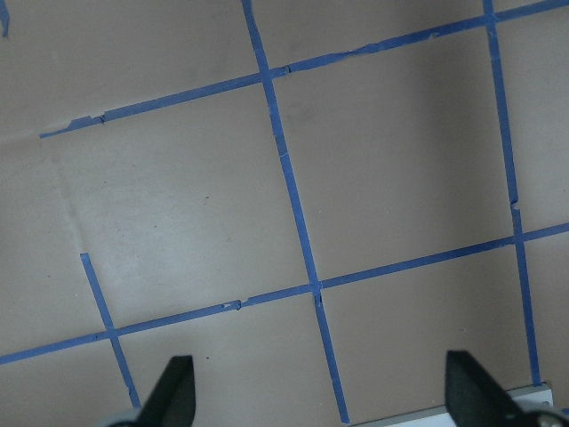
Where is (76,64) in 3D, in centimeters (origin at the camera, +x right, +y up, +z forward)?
(-21.8, 15.5, 42.9)

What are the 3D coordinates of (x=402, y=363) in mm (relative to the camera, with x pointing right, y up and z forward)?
(141, -182, 501)

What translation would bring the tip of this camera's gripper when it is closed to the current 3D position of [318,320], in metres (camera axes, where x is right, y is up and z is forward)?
(0.026, -0.069, 0.328)

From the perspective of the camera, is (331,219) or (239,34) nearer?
(239,34)

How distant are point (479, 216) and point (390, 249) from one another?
106 millimetres

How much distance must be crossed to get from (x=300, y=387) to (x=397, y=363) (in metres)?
0.122

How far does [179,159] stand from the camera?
44.9 cm

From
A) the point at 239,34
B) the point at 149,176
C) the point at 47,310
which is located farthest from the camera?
the point at 47,310

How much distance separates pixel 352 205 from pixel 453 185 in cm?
11.4

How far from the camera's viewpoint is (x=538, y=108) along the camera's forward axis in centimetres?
44.2

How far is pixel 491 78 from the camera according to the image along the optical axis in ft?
1.428

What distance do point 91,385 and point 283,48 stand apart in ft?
1.487

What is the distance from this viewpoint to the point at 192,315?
48.5 centimetres

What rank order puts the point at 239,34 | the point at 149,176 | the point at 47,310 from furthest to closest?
the point at 47,310 > the point at 149,176 > the point at 239,34

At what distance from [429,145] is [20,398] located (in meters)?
0.574

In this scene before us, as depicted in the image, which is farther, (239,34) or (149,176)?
(149,176)

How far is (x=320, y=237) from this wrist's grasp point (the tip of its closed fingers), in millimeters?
311

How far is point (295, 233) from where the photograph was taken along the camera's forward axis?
467 mm

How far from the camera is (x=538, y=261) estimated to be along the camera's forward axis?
0.477m

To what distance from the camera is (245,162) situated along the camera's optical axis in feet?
1.478

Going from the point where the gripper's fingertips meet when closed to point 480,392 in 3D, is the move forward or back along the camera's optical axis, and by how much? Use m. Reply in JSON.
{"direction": "back", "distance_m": 0.042}

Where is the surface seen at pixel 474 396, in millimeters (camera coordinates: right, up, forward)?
(56, -54, 122)

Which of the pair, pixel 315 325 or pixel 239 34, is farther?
pixel 315 325

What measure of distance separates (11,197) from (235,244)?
252 millimetres

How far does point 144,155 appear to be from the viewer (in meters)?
0.448

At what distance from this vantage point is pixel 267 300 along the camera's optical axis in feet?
1.583

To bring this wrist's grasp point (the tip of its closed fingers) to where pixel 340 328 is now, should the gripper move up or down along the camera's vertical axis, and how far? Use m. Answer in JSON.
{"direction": "down", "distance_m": 0.079}
